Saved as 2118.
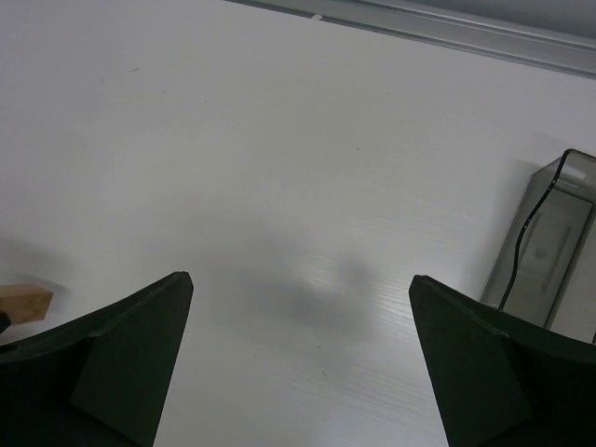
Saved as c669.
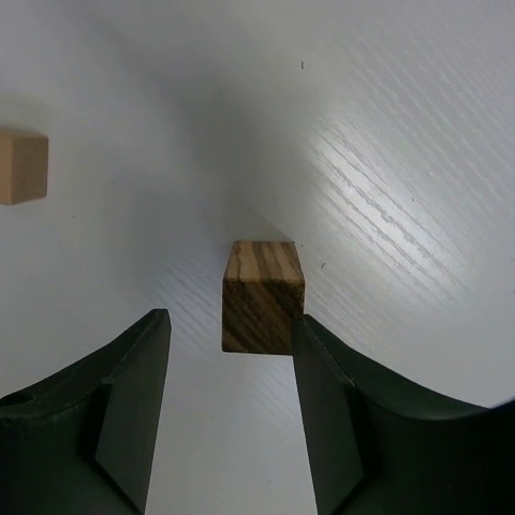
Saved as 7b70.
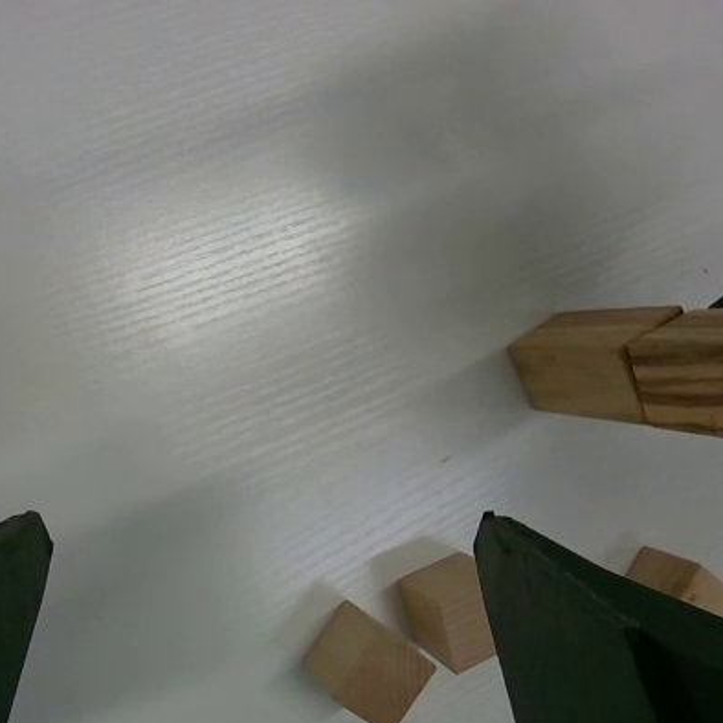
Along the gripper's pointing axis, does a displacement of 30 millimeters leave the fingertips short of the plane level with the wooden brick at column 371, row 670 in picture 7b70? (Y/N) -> N.
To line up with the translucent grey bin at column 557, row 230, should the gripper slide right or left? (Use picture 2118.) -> right
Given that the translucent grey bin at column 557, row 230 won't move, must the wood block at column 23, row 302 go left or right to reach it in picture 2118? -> right
